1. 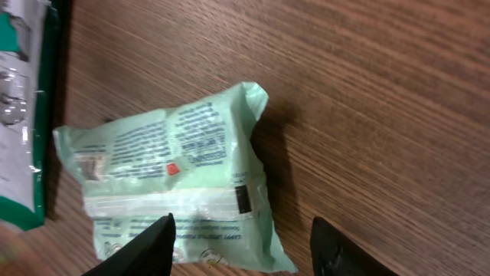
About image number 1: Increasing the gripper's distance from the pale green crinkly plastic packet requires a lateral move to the right.
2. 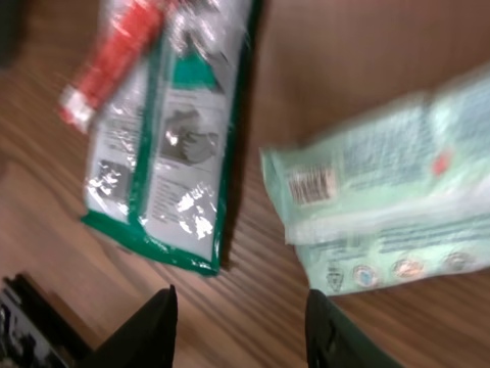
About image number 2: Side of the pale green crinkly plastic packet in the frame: right.
